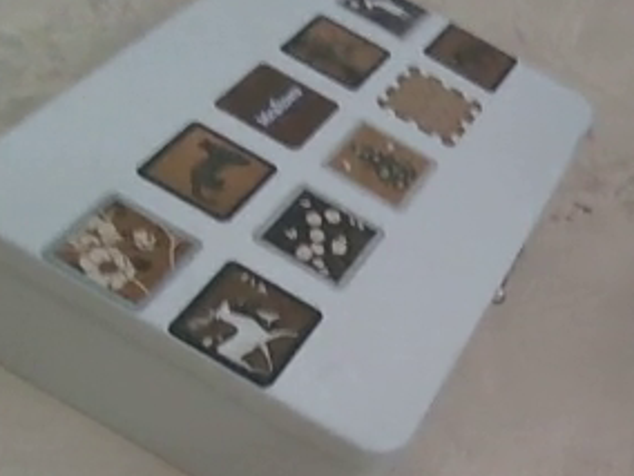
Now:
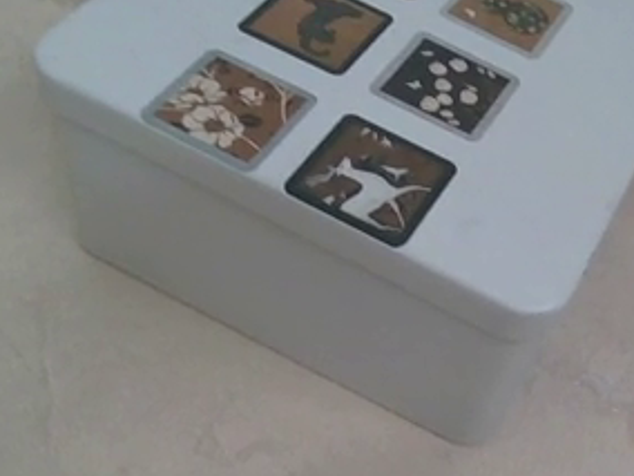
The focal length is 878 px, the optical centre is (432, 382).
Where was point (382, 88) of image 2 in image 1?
[263, 236]
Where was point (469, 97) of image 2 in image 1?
[340, 247]
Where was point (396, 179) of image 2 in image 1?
[268, 325]
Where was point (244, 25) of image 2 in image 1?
[142, 170]
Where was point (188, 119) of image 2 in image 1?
[85, 260]
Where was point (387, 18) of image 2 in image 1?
[271, 168]
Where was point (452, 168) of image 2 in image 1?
[318, 315]
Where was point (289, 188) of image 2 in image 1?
[172, 330]
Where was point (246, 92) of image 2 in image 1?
[139, 236]
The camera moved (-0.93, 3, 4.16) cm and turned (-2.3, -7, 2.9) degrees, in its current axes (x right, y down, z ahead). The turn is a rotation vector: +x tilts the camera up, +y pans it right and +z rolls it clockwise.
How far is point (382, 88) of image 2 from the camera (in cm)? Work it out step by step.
In image 1: (263, 236)
Lens distortion: small
Corrected for the turn = (263, 236) rotated by (2.3, 7, -2.9) degrees = (363, 208)
Shift in y = 208 - 88 = 120 px
Pixels from centre = 208 - 382 = -174 px
Depth = (focal length × move down - pixels from centre × move ahead) / shift = (878 × 3 - (-174) × 4.16) / 120 = (2634 - (-723.84)) / 120 = 3357.84 / 120 = 28.0 cm
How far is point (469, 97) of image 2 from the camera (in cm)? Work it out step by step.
In image 1: (340, 247)
Lens distortion: small
Corrected for the turn = (340, 247) rotated by (2.3, 7, -2.9) degrees = (440, 214)
Shift in y = 214 - 97 = 117 px
Pixels from centre = 214 - 382 = -168 px
Depth = (focal length × move down - pixels from centre × move ahead) / shift = (878 × 3 - (-168) × 4.16) / 117 = (2634 - (-698.88)) / 117 = 3332.88 / 117 = 28.5 cm
